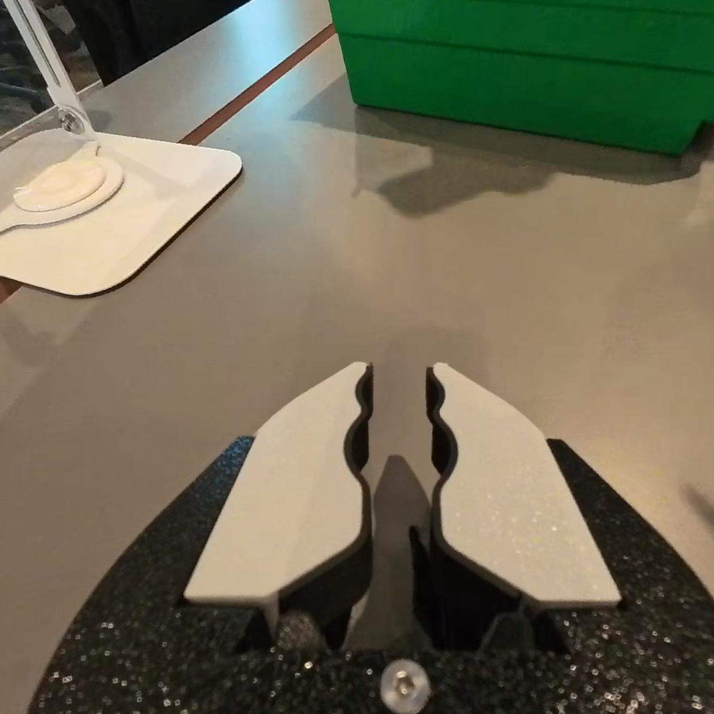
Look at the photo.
the green bin at [548, 35] camera depth: 10.8 inches.
the surface at [563, 126] camera depth: 12.1 inches.
the grey table at [575, 309] camera depth: 8.3 inches.
the surface at [317, 12] camera depth: 22.8 inches.
the surface at [548, 535] camera depth: 2.6 inches.
the surface at [327, 58] camera depth: 18.7 inches.
the surface at [451, 649] compared to the surface at [32, 568], nearer: The surface at [451, 649].
